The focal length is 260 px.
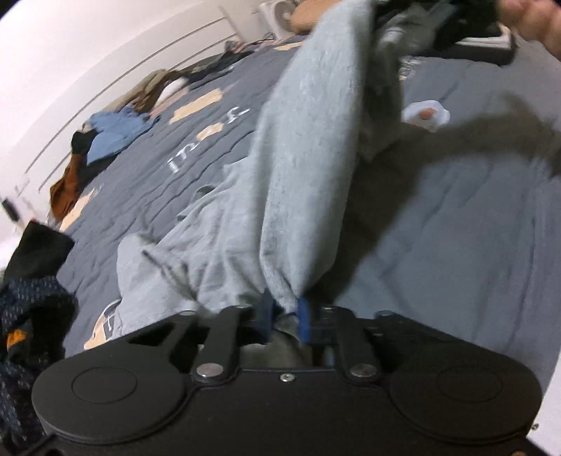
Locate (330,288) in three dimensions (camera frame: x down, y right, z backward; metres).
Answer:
(0.038, 0.028, -0.168)

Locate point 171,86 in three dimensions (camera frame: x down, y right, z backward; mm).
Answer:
(-809, -655, -1200)

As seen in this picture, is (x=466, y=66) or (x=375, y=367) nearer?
(x=375, y=367)

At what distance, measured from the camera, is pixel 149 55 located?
1211 mm

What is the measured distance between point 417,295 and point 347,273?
4.9 centimetres

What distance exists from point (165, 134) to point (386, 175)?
0.661 metres

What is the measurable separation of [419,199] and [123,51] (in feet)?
5.958

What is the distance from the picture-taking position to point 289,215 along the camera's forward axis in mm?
149

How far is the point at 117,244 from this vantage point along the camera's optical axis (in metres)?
0.335

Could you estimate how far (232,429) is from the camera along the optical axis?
0.040 metres

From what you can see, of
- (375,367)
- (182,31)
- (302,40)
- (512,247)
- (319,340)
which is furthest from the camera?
(182,31)

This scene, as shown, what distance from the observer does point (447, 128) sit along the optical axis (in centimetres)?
23.3

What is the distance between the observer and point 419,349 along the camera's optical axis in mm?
63

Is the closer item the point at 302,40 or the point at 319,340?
the point at 319,340

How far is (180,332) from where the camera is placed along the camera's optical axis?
2.94 inches

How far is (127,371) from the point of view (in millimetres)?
51

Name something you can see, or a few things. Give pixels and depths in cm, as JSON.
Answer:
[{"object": "grey quilt", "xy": [455, 218], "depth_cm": 16.3}]
